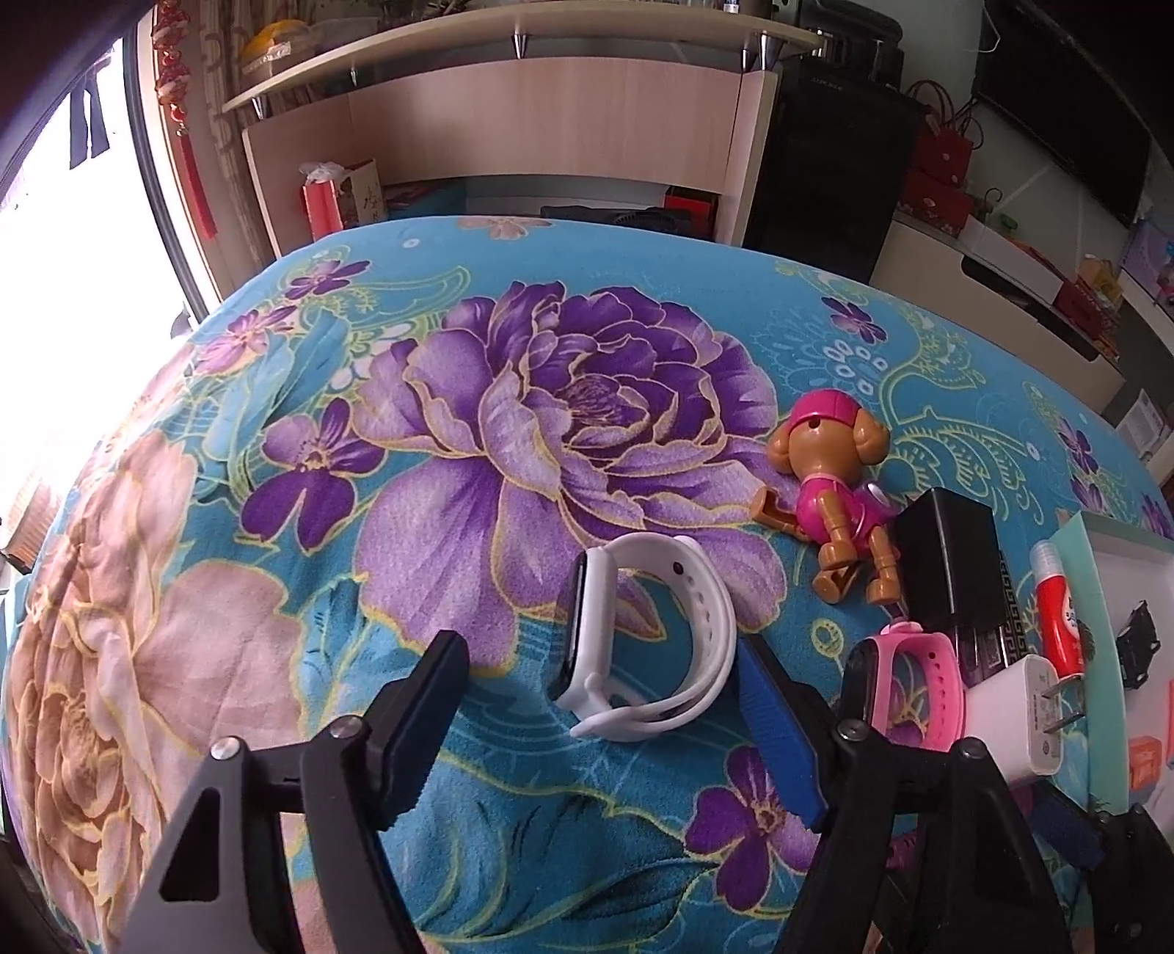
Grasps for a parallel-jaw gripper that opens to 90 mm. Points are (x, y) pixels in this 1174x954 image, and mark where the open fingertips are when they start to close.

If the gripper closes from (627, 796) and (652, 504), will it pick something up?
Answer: Yes

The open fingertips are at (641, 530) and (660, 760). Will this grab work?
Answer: Yes

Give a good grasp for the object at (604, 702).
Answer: [[531, 588], [763, 698]]

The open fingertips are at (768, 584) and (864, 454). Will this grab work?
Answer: Yes

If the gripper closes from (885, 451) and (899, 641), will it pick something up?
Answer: No

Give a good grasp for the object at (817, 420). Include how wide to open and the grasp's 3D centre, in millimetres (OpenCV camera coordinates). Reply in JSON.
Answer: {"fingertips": [[732, 506], [883, 486]], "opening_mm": 74, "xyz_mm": [82, -8, 152]}

